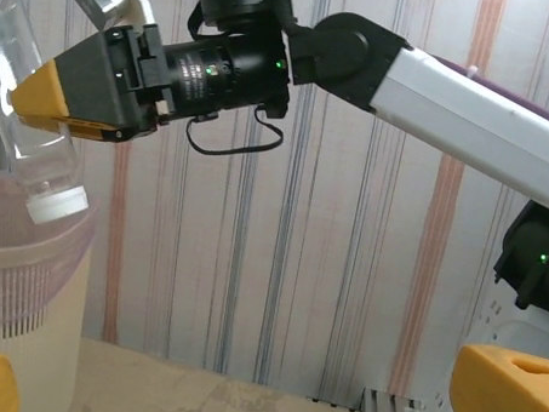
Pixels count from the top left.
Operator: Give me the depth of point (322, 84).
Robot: Somewhere near 35.8 centimetres.
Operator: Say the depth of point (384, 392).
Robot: 81.7 centimetres or so.
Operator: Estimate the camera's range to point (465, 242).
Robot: 74.0 centimetres from the camera.
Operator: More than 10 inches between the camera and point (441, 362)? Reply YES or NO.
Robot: YES.
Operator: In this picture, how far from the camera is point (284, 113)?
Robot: 40.1 centimetres from the camera.
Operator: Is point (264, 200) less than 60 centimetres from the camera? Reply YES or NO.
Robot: NO.
